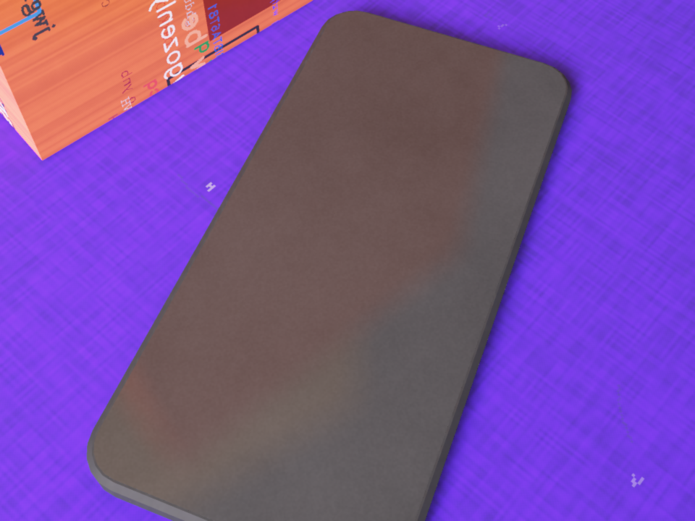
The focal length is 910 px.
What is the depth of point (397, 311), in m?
0.218
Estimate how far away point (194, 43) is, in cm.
26.0
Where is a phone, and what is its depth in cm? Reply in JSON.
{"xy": [339, 287], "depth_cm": 22.2}
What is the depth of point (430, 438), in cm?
20.2
